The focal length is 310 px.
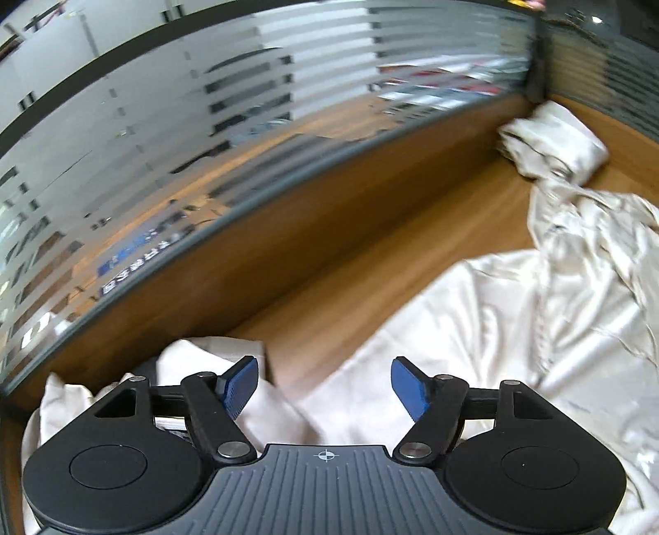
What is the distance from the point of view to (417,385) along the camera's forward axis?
10.2 centimetres

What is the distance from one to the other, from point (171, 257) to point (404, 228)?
0.294 m

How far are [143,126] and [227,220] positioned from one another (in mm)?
126

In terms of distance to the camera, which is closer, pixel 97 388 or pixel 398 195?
pixel 97 388

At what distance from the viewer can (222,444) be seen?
62mm

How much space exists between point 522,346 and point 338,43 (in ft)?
1.224

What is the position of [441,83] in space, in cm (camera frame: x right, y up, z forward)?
(16.0, 28.8, 35.1)

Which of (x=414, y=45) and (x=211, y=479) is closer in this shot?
(x=211, y=479)

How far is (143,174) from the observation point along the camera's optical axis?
0.781 feet

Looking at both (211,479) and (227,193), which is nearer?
(211,479)

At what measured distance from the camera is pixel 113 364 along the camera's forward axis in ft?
0.936

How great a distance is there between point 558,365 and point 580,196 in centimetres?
30.5

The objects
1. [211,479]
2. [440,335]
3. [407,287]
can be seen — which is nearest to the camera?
[211,479]

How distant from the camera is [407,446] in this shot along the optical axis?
0.062 meters

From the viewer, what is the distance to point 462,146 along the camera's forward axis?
419 mm

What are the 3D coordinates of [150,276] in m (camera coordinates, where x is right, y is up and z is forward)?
(-0.175, 0.009, 0.269)

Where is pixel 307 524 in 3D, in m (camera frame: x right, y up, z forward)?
(-0.004, -0.039, 0.040)

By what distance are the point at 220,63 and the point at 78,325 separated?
29.3cm

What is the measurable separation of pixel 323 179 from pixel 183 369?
0.246 m

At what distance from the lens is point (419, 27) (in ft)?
0.925

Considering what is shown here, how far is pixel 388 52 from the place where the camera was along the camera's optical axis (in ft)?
0.960

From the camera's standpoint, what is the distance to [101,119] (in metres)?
0.176

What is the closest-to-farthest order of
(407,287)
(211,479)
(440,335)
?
1. (211,479)
2. (440,335)
3. (407,287)
